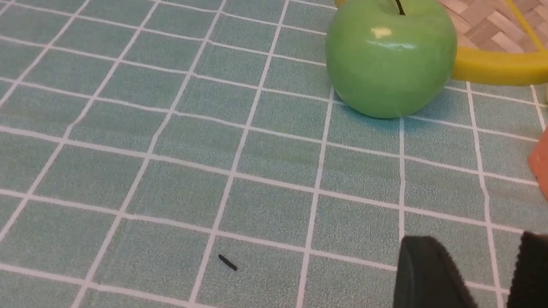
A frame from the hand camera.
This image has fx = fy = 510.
Looking at this photo, would you say the point at 135,66 is nearer to the camera than the point at 339,184?
No
Looking at this photo, would you say the point at 526,112 is nearer to the camera than the green apple seen at 389,50?
No
Looking at this photo, would you say the point at 57,248 is nearer to the camera than the point at 523,57?
Yes
